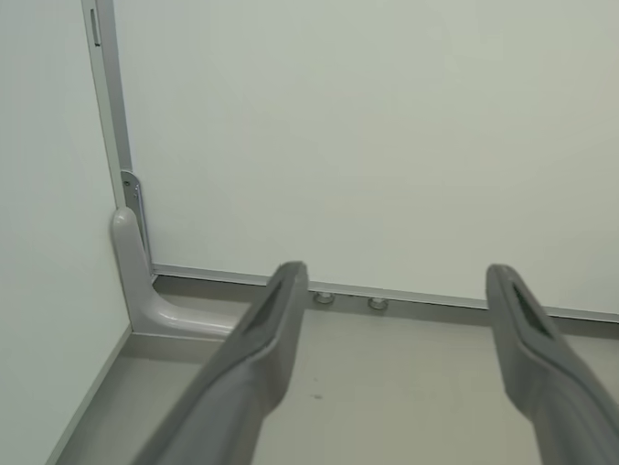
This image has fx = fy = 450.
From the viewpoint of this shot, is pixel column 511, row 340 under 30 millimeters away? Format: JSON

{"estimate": false}

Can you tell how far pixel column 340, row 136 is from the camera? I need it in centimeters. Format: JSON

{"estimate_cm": 61}

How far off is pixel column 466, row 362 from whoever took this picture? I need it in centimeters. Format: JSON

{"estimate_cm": 72}

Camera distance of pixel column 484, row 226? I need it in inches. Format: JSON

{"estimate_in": 26}

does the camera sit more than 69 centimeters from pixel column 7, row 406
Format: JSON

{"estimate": false}

